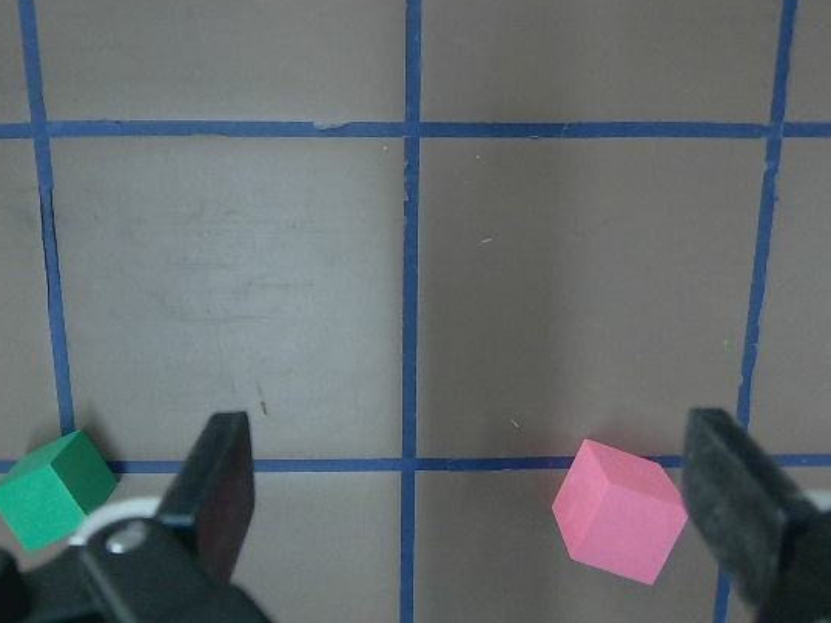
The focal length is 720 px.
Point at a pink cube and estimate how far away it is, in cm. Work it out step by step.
Location: (620, 514)
Opposite edges: (559, 492), (678, 532)
Size in the image = sqrt((678 - 559)**2 + (532 - 492)**2) = 126 px
True size ~ 8.5 cm
Distance = focal length * true size / size in the image = 720 * 8.5 / 126 = 48.6 cm
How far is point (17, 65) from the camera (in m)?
0.455
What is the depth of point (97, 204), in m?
0.474
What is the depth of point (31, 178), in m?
0.469
